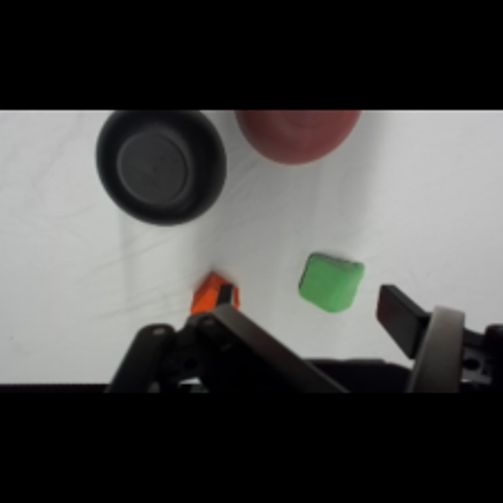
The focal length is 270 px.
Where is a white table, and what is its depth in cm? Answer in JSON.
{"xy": [450, 203], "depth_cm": 44.1}
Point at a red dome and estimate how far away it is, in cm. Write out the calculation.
Position in the image: (297, 133)
Endpoints: (245, 136), (346, 136)
Apparent size = 346 - 245 = 101 px
Real size ≈ 13.8 cm
Depth = focal length * real size / apparent size = 270 * 13.8 / 101 = 36.9 cm
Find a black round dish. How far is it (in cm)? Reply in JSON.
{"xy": [162, 167], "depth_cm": 32.8}
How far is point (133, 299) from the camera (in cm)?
45.5
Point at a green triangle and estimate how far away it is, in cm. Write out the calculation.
Position in the image: (331, 281)
Endpoints: (304, 274), (355, 291)
Apparent size = sqrt((355 - 304)^2 + (291 - 274)^2) = 54 px
Real size ≈ 8.7 cm
Depth = focal length * real size / apparent size = 270 * 8.7 / 54 = 43.5 cm
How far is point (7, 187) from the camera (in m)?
0.379
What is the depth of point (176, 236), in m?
0.424
